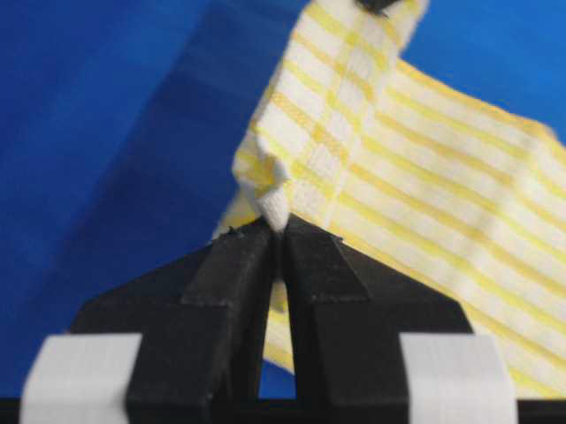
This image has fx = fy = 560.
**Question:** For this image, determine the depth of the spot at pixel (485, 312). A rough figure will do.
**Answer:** 21 cm

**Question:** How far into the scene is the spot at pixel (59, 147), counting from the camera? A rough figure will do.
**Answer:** 21 cm

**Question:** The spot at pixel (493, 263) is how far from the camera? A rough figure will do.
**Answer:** 21 cm

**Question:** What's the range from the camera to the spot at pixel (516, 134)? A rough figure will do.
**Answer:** 23 cm

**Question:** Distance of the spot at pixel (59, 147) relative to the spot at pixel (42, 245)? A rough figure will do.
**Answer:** 4 cm

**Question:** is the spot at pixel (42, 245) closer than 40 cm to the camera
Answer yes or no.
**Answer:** yes

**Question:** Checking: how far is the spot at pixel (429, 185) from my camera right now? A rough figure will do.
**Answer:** 22 cm

